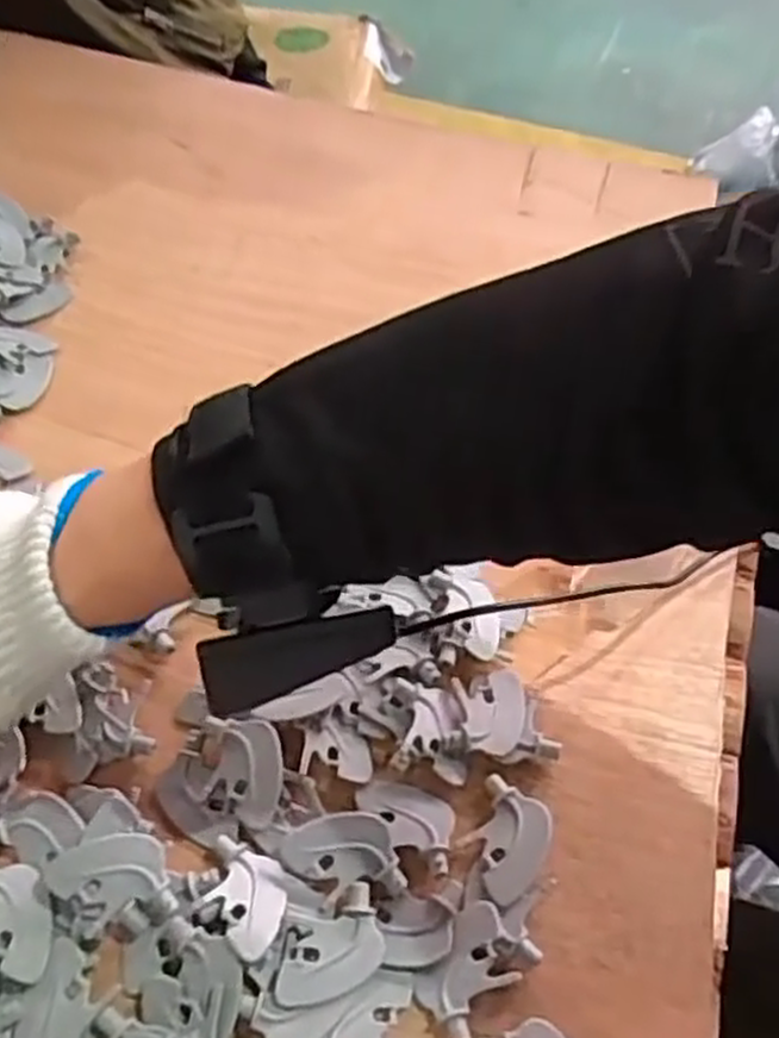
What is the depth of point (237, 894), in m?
0.350
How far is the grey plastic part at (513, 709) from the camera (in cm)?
40.8
